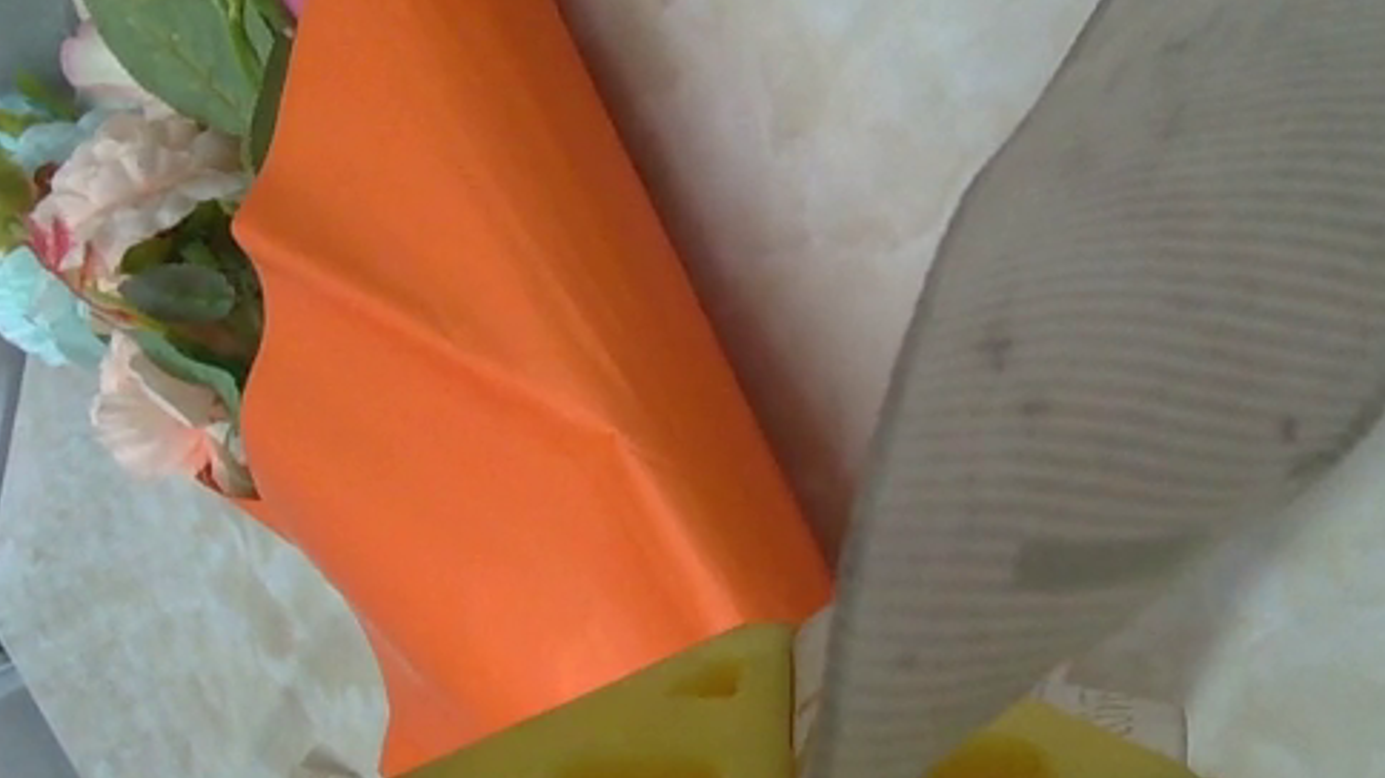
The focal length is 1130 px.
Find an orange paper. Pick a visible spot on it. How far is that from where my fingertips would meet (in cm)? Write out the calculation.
Where the fingertips would meet: at (786, 683), depth: about 9.3 cm
Orange paper: at (502, 433), depth: about 24.1 cm
Forward = object depth - fingertip depth = 24.1 - 9.3 = 14.8 cm
Right of the fingertips: about -6.0 cm
Down from the fingertips: about 0.2 cm
Total distance = sqrt(forward^2 + right^2 + down^2) = sqrt(14.8^2 + (-6.0)^2 + 0.2^2) = 16.0 cm
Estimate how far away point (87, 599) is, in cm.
60.5
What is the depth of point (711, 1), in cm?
25.3
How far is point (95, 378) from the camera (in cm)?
51.2
